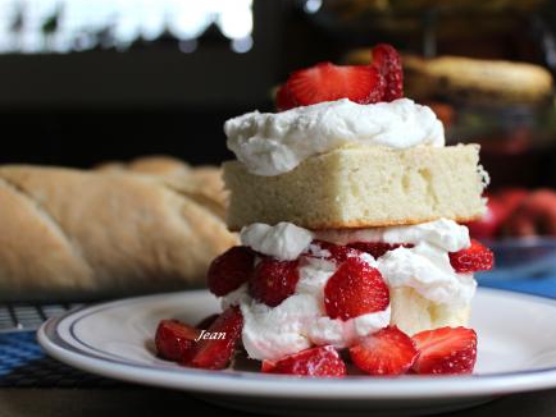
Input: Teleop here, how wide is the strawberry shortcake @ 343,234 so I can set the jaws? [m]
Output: 0.086
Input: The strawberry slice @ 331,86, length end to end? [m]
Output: 0.037
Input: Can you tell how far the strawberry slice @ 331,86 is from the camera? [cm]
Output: 47.0
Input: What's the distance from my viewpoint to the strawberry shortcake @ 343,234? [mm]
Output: 458
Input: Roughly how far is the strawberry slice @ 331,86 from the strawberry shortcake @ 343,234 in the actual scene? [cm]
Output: 5.3
